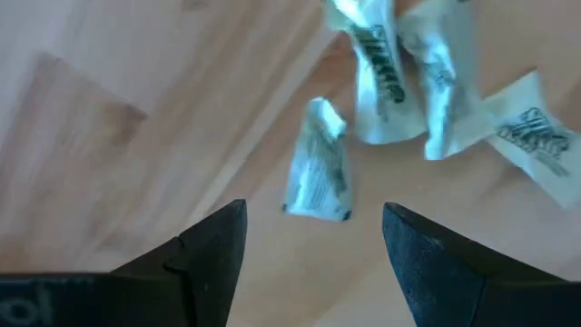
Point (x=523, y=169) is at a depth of 12.8 cm.
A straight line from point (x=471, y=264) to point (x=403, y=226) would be 2.8 cm long.
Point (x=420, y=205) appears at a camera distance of 14.3 cm.
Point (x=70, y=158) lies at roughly 12.5 cm from the camera.
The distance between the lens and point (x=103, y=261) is 14.5 cm.
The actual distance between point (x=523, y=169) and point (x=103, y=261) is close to 20.2 cm.
